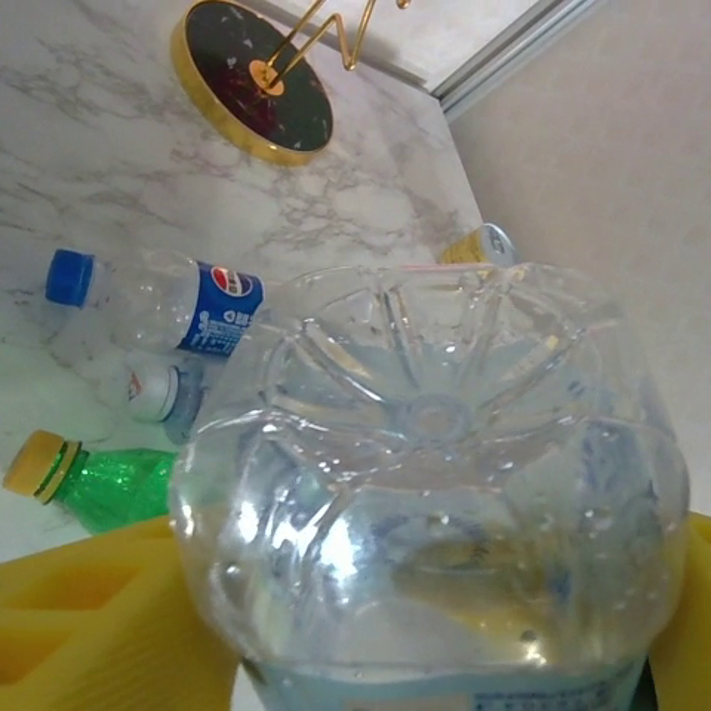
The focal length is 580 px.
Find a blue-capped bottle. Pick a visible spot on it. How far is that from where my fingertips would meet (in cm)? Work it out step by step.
Where the fingertips would meet: at (445, 533), depth ≈ 9.5 cm
Blue-capped bottle: at (166, 299), depth ≈ 33.8 cm
Forward = object depth - fingertip depth = 33.8 - 9.5 = 24.3 cm
Right of the fingertips ≈ -16.1 cm
Down from the fingertips ≈ -6.1 cm
Distance = √(forward² + right² + down²) = √(24.3² + (-16.1)² + (-6.1)²) = 29.8 cm
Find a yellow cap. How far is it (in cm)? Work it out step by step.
Location: (34, 462)
Edge pixels: (18, 453), (62, 476)
Apparent span = √((62 - 18)² + (476 - 453)²) = 50 px
True span ≈ 2.1 cm
Depth = focal length · true span / apparent span = 580 · 2.1 / 50 = 24.4 cm
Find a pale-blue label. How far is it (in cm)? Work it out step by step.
Location: (228, 295)
Edge pixels: (212, 355), (233, 271)
Apparent span = √((233 - 212)² + (355 - 271)²) = 87 px
True span ≈ 5.4 cm
Depth = focal length · true span / apparent span = 580 · 5.4 / 87 = 36.0 cm
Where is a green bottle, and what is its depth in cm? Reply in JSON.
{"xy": [113, 489], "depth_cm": 27.7}
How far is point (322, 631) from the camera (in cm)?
6.4
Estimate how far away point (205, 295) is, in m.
0.344
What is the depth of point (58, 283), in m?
0.311
